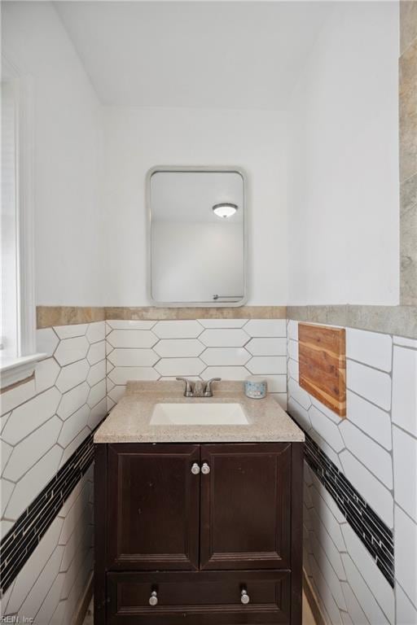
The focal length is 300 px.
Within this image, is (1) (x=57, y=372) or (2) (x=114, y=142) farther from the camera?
(2) (x=114, y=142)

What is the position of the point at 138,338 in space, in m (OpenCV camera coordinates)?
(-0.40, 0.15, 1.68)

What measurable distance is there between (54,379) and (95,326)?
0.46 m

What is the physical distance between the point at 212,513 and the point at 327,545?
50 centimetres

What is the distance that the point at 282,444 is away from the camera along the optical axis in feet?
3.78

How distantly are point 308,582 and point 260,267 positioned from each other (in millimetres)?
1569

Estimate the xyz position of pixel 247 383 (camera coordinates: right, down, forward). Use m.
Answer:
(0.21, 0.39, 1.62)

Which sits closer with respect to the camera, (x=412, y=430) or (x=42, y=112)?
(x=412, y=430)

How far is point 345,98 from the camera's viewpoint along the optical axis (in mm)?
1021

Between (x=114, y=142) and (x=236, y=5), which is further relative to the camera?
(x=114, y=142)

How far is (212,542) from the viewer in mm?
1140

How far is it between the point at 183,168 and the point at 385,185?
115 cm

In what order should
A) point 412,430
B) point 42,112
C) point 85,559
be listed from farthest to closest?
1. point 85,559
2. point 42,112
3. point 412,430

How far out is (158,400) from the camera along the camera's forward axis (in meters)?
1.55

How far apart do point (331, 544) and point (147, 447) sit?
81 centimetres

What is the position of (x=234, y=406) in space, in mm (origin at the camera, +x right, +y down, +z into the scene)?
(131, 481, 1516)

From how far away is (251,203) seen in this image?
5.58 ft

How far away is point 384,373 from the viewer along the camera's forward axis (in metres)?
0.81

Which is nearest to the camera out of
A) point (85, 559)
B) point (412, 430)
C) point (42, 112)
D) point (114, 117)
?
point (412, 430)

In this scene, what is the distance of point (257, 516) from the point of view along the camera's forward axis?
114cm

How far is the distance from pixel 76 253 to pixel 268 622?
1.68 metres

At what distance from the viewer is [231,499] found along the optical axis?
1.14 meters

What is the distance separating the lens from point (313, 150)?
131 cm
